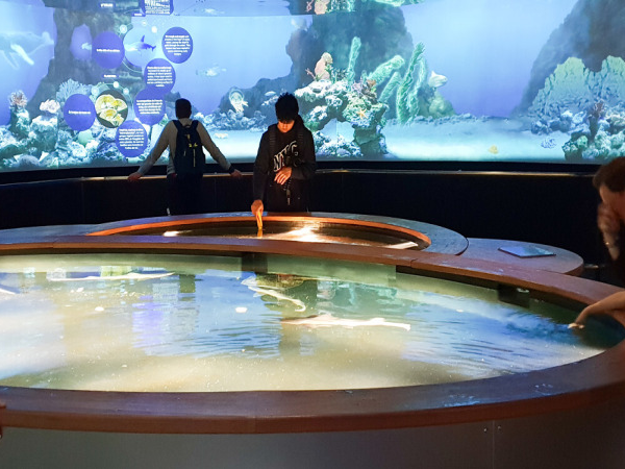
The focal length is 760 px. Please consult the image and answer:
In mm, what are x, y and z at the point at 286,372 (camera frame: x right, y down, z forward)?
(-87, 464, 2562)

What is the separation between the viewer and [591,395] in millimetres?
1834

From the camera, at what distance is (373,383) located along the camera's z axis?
8.08 feet

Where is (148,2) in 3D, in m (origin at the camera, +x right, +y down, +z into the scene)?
(-2.29, -3.24, 10.53)

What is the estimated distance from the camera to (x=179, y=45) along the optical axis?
424 inches

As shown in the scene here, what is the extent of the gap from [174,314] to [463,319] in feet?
4.05

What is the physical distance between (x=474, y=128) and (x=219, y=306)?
7.07 m

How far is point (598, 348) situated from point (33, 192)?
6912mm

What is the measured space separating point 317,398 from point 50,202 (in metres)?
7.28

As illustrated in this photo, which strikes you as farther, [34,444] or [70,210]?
[70,210]

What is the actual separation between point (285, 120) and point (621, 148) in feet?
12.1

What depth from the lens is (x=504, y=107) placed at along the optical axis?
9.50 meters

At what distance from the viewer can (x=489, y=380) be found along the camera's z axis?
1.90m

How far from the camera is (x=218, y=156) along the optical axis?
7366 mm

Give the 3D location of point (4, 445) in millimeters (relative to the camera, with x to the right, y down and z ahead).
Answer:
(-703, 482, 1705)

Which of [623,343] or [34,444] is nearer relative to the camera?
[34,444]

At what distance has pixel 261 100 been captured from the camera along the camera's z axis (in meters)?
11.2

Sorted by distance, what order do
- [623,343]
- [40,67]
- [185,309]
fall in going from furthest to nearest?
[40,67], [185,309], [623,343]

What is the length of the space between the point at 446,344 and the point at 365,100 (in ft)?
27.1

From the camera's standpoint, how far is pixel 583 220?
7243 millimetres

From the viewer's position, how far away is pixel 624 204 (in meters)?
2.51

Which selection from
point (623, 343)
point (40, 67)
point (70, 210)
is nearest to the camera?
point (623, 343)

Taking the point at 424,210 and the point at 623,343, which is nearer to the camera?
the point at 623,343
